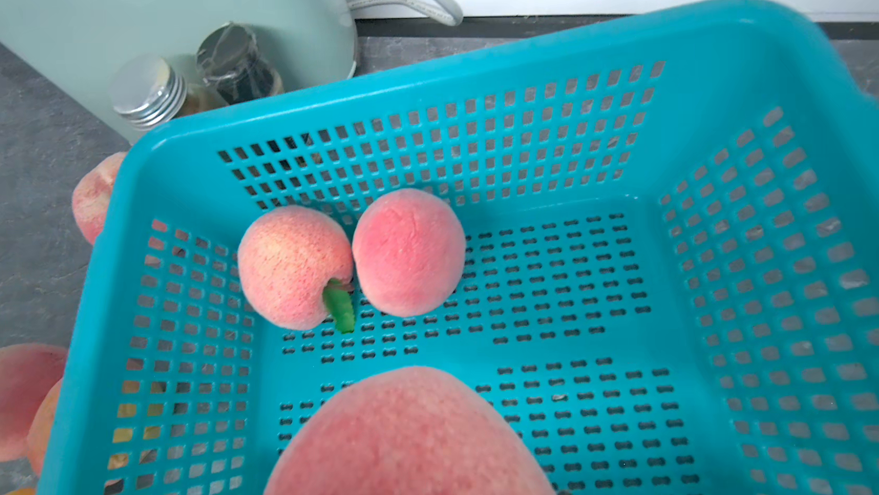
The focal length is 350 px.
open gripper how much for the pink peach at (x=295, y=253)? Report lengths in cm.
Best guess: 5.7 cm.
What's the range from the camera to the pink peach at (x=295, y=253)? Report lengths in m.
Approximately 0.204 m.
